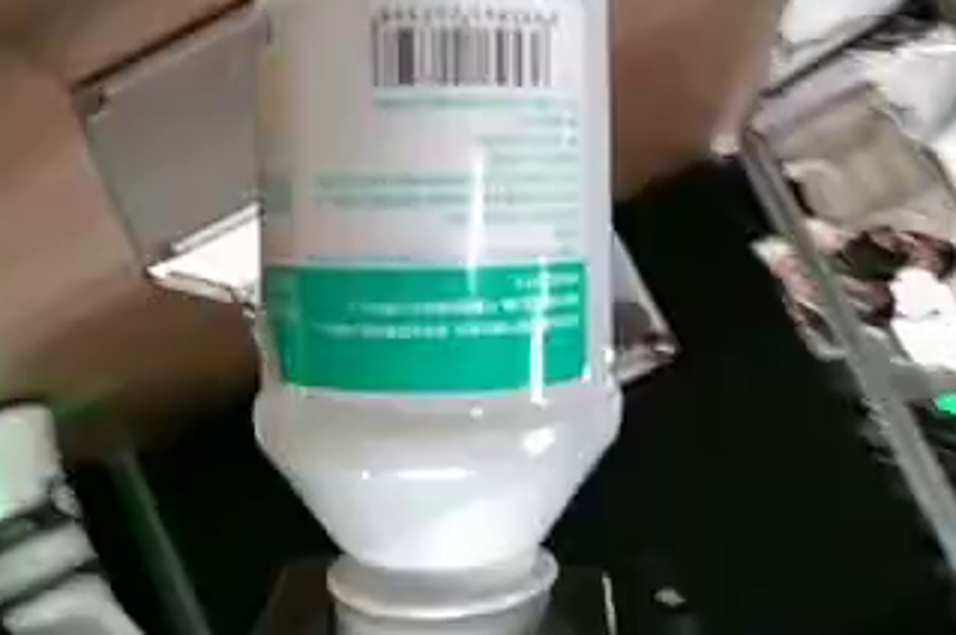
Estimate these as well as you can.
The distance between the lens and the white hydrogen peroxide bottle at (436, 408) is 125 millimetres.
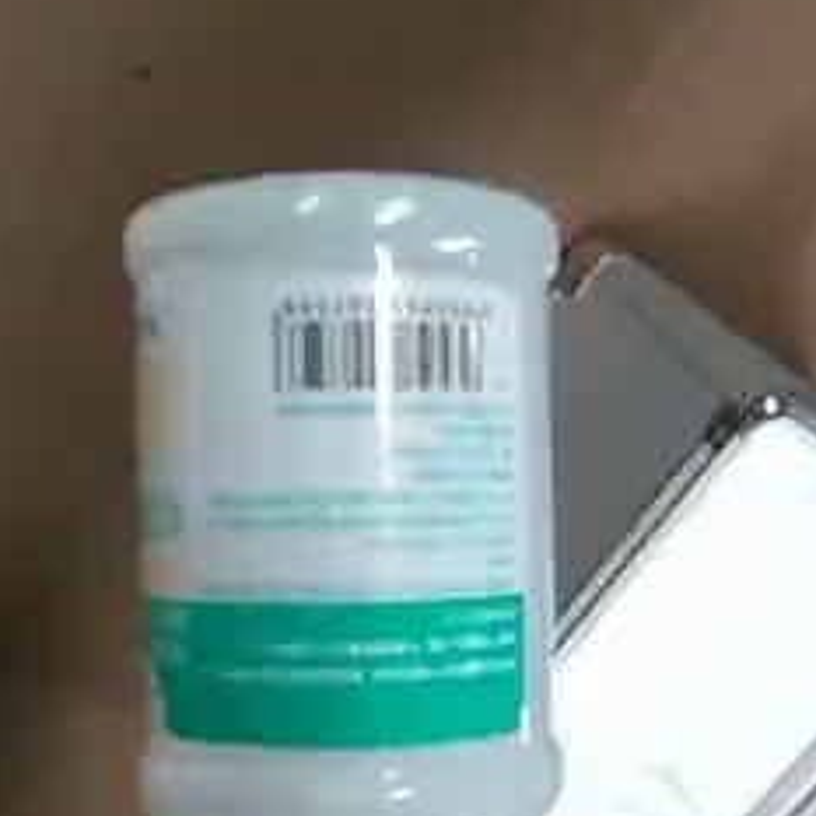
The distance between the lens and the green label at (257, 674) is 126 millimetres.
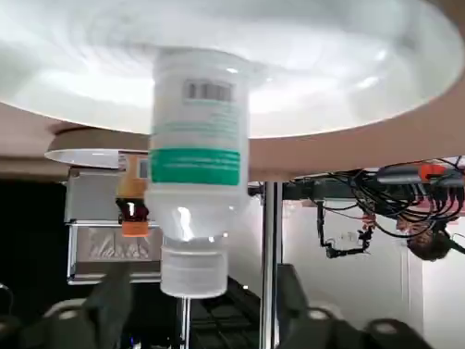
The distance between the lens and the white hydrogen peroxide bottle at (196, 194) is 139 millimetres.
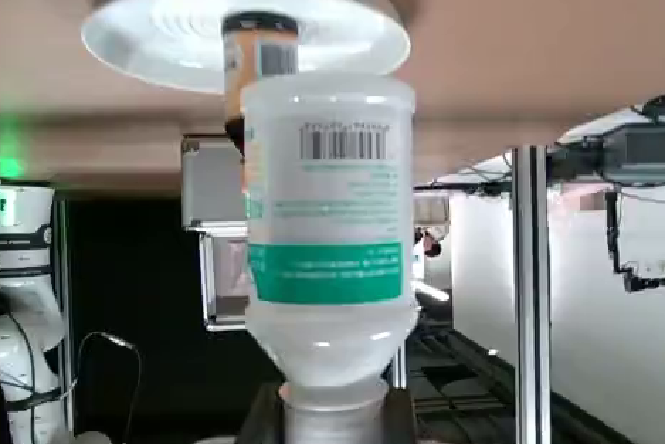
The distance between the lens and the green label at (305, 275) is 125 millimetres.
